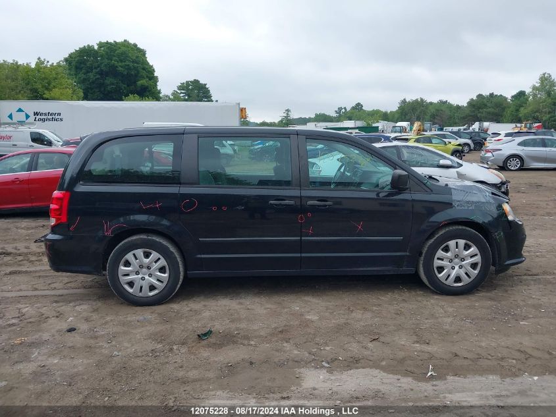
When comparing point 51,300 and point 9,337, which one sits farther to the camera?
point 51,300

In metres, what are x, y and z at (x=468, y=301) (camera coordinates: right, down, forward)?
(1.99, 0.97, 4.95)

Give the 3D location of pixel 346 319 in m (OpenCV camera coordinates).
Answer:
(0.65, 1.06, 4.52)

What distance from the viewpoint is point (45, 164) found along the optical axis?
31.7ft

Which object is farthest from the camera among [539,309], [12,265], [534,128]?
[534,128]

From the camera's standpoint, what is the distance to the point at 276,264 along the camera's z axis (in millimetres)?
4969

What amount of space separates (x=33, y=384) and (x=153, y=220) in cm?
185

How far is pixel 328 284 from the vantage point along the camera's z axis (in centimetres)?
551

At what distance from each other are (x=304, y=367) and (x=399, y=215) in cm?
205

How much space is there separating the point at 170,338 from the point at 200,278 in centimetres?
165

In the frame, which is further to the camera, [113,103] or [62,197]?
[113,103]

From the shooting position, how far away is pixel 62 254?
4854 millimetres

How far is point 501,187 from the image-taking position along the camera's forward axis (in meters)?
9.98

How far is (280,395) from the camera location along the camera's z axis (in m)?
3.27

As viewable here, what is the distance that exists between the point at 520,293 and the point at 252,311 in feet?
9.64

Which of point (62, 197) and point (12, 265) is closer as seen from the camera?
point (62, 197)

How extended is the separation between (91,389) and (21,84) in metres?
42.6

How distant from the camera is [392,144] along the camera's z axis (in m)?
10.9

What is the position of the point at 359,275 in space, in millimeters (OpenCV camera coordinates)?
(981, 810, 5708)

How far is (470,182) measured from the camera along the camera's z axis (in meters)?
5.60

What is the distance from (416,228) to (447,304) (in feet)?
2.72

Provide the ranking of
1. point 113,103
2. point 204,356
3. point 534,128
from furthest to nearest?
point 534,128
point 113,103
point 204,356

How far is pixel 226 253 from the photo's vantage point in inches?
193
